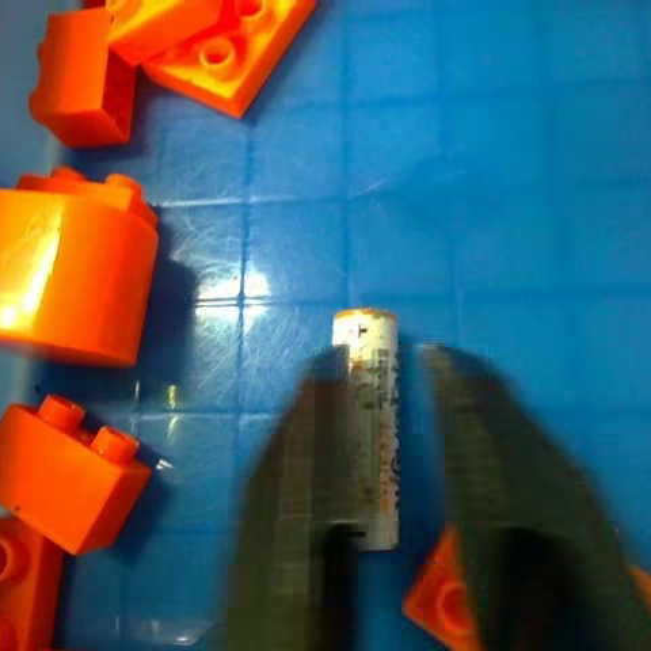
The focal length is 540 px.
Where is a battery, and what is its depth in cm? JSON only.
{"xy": [372, 425], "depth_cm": 10.2}
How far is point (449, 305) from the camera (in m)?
0.12
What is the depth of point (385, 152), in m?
0.14
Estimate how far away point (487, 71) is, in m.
0.14
